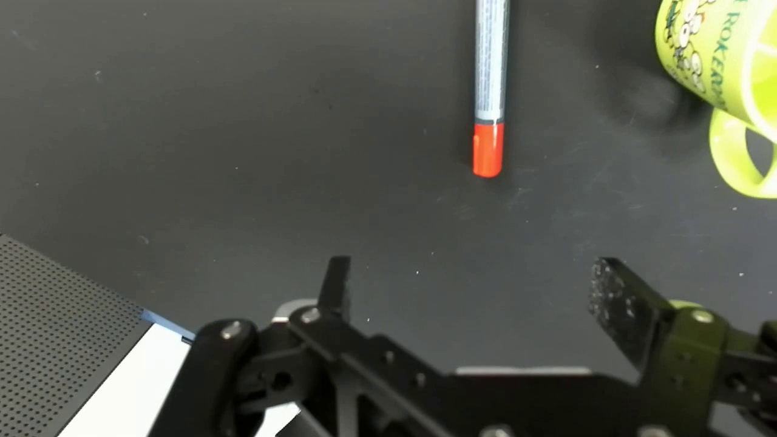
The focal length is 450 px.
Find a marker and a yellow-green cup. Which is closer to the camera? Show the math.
Marker: at (487, 29), depth ~ 24.7 cm
Yellow-green cup: at (716, 34), depth ~ 18.7 cm
Depths: 18.7 < 24.7
Answer: yellow-green cup
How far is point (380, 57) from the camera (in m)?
0.28
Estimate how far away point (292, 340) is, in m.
0.11
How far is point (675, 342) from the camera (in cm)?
9.7
